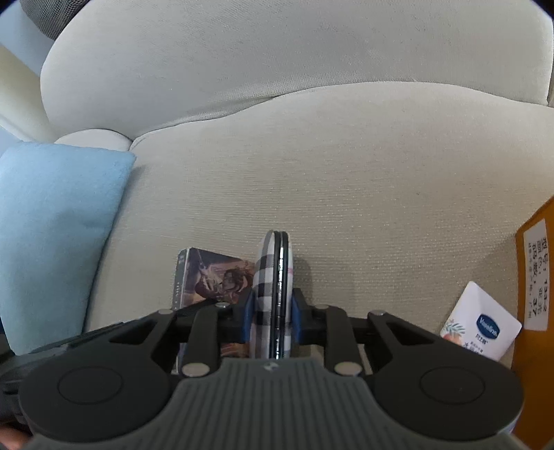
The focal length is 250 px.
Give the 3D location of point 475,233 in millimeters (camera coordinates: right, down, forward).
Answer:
(150, 0, 146)

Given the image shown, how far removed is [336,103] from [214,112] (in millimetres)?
181

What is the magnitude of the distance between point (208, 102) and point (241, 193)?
0.18 metres

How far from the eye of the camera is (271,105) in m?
0.27

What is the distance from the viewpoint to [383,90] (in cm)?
22.5

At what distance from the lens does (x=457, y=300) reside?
138mm

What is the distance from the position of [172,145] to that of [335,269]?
266mm

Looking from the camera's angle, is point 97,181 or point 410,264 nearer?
point 410,264

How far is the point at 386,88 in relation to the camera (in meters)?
0.23

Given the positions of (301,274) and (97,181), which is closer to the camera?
(301,274)

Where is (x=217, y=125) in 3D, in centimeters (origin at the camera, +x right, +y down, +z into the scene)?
(-6.8, -13.5, 29.5)

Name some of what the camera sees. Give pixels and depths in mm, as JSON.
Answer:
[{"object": "plaid case", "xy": [269, 294], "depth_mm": 124}]

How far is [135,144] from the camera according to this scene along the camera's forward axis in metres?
0.39

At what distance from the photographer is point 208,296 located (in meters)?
0.16

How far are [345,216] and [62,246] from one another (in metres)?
0.32

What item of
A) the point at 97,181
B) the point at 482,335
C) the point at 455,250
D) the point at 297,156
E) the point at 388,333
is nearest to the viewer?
the point at 388,333

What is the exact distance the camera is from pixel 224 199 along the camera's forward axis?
0.24m

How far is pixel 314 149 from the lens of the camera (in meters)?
0.22
